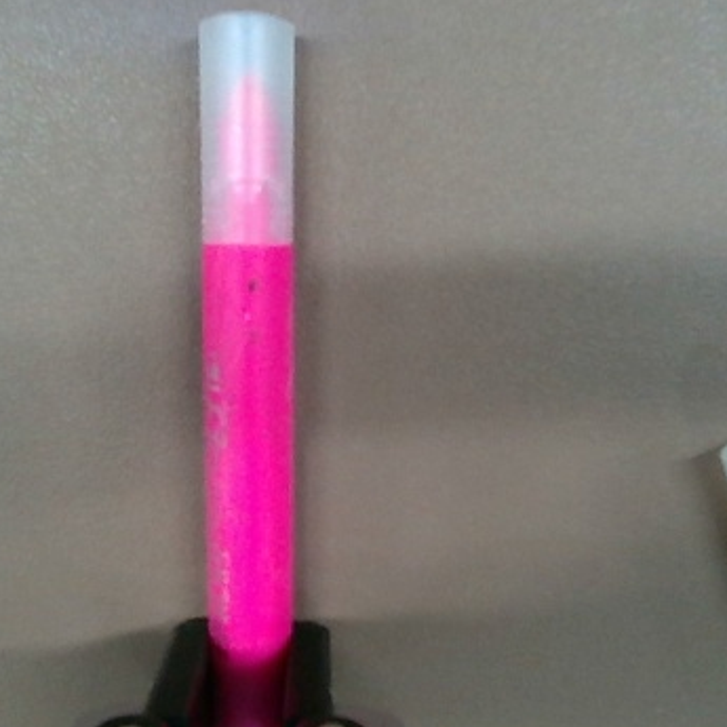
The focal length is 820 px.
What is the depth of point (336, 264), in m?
0.144
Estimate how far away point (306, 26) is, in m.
0.136
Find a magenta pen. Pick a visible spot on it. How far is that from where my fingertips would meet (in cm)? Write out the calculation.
Where the fingertips would meet: pixel (255, 679), depth ≈ 16.4 cm
Magenta pen: pixel (245, 47), depth ≈ 12.5 cm
Forward = object depth − fingertip depth = 12.5 − 16.4 = -3.9 cm
Right of the fingertips ≈ 0.1 cm
Down from the fingertips ≈ -11.1 cm
Distance = √(forward² + right² + down²) = √((-3.9)² + 0.1² + (-11.1)²) = 11.8 cm
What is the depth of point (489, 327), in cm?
14.6
